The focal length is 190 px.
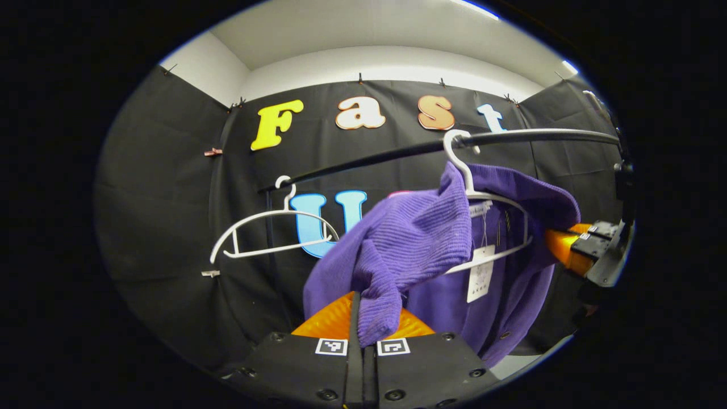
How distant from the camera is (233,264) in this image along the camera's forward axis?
0.729 metres

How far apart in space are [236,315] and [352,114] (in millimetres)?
1394

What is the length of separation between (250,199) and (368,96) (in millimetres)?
843

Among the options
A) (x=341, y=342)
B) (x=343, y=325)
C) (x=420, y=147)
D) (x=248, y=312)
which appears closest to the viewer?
(x=341, y=342)

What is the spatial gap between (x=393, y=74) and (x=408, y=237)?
1.209 m

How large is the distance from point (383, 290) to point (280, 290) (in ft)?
2.779

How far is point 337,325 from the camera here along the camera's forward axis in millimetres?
84

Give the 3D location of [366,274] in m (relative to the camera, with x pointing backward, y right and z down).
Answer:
(-0.122, 0.002, 0.053)

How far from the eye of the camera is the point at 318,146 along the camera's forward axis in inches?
30.35

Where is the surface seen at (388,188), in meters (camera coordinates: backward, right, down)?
(-0.752, 0.102, -0.092)

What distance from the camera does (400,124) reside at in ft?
2.530

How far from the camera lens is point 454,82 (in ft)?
2.690

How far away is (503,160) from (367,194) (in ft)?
2.478

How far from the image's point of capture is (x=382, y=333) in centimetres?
7.1

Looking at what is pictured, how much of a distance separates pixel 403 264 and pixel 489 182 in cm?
15.7

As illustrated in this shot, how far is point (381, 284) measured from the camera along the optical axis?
0.361 ft

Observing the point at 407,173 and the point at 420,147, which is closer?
the point at 420,147

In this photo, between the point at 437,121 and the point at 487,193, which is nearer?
the point at 487,193

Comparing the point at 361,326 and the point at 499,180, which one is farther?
the point at 499,180

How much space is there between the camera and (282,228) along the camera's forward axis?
2.465ft

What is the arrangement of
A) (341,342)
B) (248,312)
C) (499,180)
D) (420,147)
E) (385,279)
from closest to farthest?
(341,342)
(385,279)
(499,180)
(420,147)
(248,312)

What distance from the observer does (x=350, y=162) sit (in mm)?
278

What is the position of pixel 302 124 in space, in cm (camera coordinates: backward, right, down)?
(-78.3, -31.0, -47.4)
